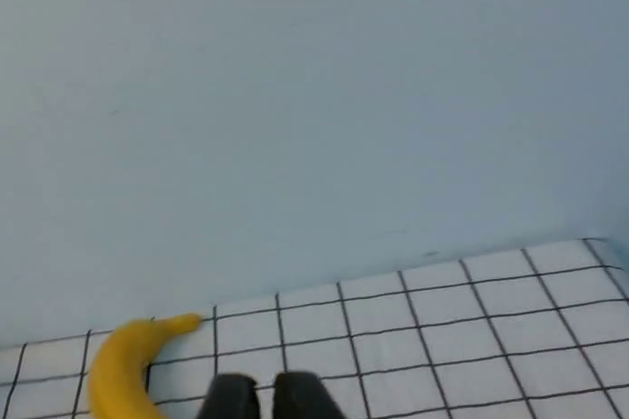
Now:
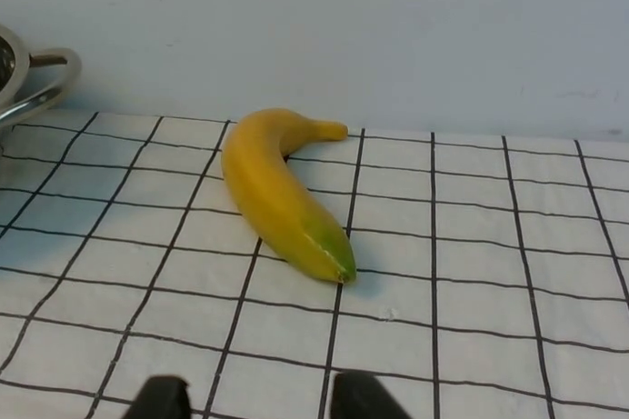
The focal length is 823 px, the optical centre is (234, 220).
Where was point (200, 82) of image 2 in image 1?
[51, 307]
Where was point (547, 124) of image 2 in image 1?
[372, 266]
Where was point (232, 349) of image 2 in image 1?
out of view
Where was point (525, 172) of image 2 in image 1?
[362, 324]
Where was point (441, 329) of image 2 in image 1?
out of view
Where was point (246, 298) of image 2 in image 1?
out of view
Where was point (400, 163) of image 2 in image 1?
[252, 342]
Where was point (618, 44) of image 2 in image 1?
[410, 193]
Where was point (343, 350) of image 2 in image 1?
out of view
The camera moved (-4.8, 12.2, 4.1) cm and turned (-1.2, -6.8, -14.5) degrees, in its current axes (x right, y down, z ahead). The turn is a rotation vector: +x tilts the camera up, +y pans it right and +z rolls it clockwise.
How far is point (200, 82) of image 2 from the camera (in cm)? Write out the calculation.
Same point in image 1: (51, 307)
Lens distortion: small
Corrected for the turn = (51, 307) rotated by (1.2, 6.8, 14.5) degrees = (137, 253)
Shift in y = 253 - 82 = 171 px
Pixels from centre = 253 - 220 = 33 px
Depth = (focal length * move down - pixels from centre * move ahead) / shift = (823 * 12.2 - 33 * 4.1) / 171 = (10040.6 - 135.3) / 171 = 9905.3 / 171 = 57.9 cm
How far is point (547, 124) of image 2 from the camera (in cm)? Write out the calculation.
Same point in image 1: (372, 266)
Lens distortion: small
Corrected for the turn = (372, 266) rotated by (1.2, 6.8, 14.5) degrees = (459, 296)
Shift in y = 296 - 124 = 172 px
Pixels from centre = 296 - 220 = 76 px
Depth = (focal length * move down - pixels from centre * move ahead) / shift = (823 * 12.2 - 76 * 4.1) / 172 = (10040.6 - 311.6) / 172 = 9729 / 172 = 56.6 cm
